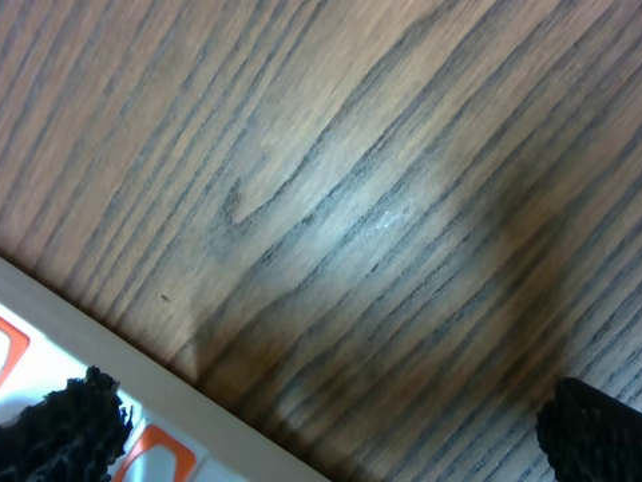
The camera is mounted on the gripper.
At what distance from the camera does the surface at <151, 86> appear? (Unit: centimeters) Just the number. 12.4
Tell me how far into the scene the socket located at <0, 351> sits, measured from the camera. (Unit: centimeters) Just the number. 11.7
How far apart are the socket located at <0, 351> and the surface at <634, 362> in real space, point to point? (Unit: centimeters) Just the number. 15.8
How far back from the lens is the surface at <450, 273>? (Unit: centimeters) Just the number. 10.6
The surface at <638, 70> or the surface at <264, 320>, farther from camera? surface at <264, 320>
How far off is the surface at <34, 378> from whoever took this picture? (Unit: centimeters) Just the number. 11.4
